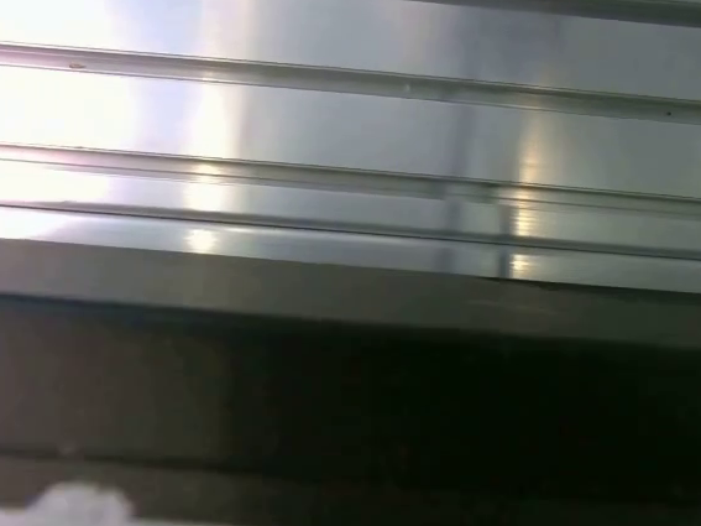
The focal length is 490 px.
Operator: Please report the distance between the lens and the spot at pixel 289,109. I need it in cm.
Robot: It's about 20.8 centimetres away.
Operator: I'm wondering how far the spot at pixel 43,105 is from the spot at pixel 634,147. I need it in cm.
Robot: About 25.6 centimetres apart.
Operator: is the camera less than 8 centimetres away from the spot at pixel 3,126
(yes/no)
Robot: No.
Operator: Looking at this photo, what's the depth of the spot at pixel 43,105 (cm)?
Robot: Looks like 20.1 centimetres.
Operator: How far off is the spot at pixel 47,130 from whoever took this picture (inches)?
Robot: About 8.0 inches from the camera.
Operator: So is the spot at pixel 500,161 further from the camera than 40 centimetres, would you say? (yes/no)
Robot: No.
